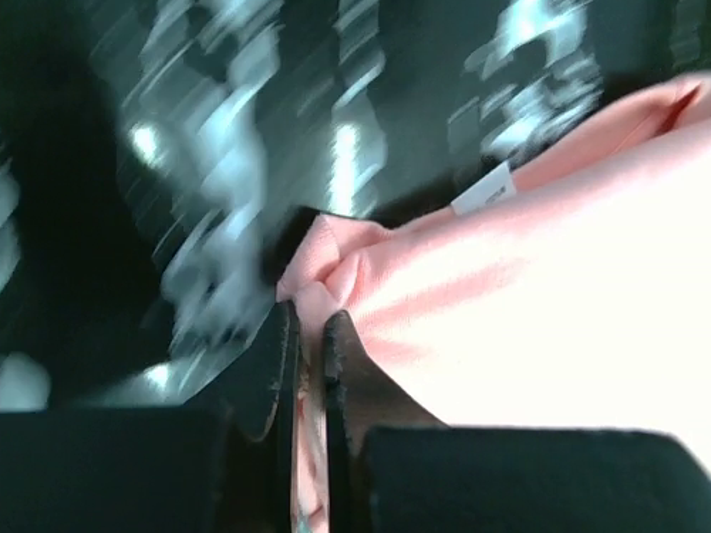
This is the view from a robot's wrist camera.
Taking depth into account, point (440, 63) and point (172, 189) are eight centimetres apart.
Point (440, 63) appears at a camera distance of fifteen centimetres.
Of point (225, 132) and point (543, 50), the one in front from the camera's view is point (225, 132).
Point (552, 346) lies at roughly twenty centimetres from the camera.
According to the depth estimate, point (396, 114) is fifteen centimetres from the camera.
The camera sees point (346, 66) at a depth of fourteen centimetres.
